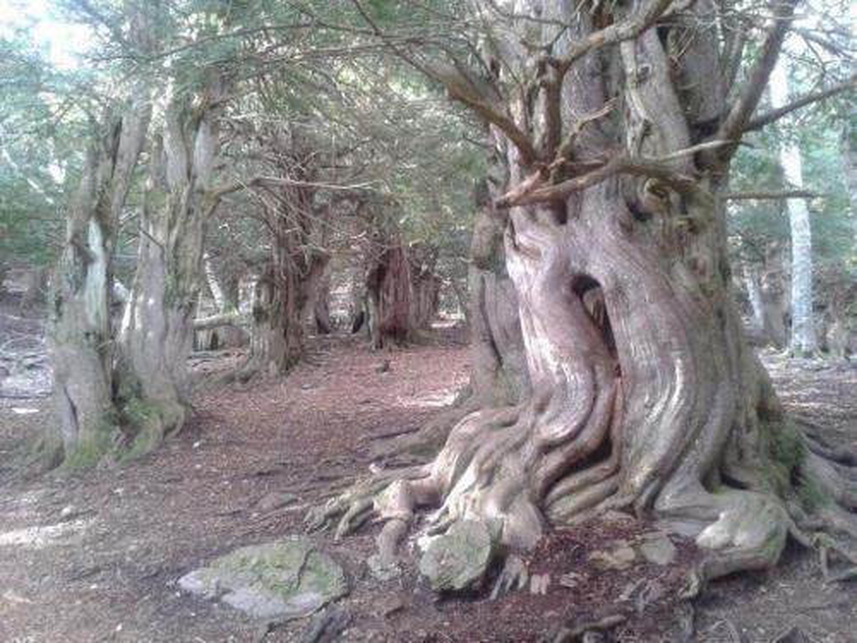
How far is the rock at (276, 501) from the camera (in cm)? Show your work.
Opposite edges: (255, 506), (296, 495)
True span ≈ 31.4 cm
Span in the image = sqrt((296 - 255)^2 + (506 - 495)^2) = 42 px
Focal length ≈ 770 px
Distance = focal length * true span / span in the image = 770 * 31.4 / 42 = 575.7 cm
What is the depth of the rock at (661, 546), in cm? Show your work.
Opposite edges: (639, 549), (677, 549)
True span ≈ 20.7 cm
Span in the image = 677 - 639 = 38 px
Distance = focal length * true span / span in the image = 770 * 20.7 / 38 = 419.4 cm
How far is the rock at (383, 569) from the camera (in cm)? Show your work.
Opposite edges: (366, 564), (400, 564)
True span ≈ 18.8 cm
Span in the image = 400 - 366 = 34 px
Distance = focal length * true span / span in the image = 770 * 18.8 / 34 = 425.8 cm
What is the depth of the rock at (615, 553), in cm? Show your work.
Opposite edges: (589, 562), (636, 550)
True span ≈ 25.6 cm
Span in the image = sqrt((636 - 589)^2 + (562 - 550)^2) = 49 px
Distance = focal length * true span / span in the image = 770 * 25.6 / 49 = 402.3 cm
